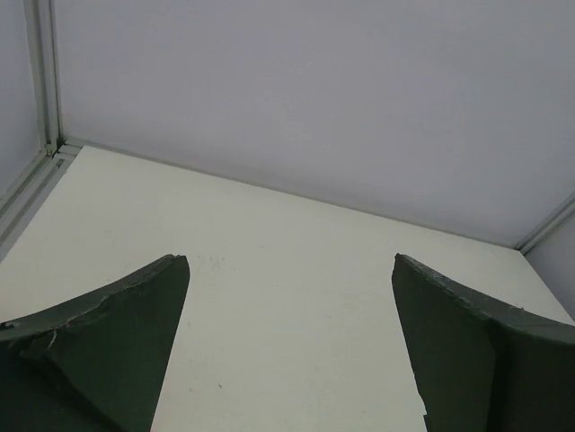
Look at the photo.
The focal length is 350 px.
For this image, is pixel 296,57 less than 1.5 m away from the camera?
Yes
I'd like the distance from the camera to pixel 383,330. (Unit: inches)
Approx. 22.8 in
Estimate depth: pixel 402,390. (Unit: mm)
Approx. 508 mm
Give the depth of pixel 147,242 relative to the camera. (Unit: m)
Approx. 0.547 m
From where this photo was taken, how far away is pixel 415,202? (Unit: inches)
Approx. 33.9 in
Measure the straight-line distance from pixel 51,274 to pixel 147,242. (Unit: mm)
Approx. 133 mm
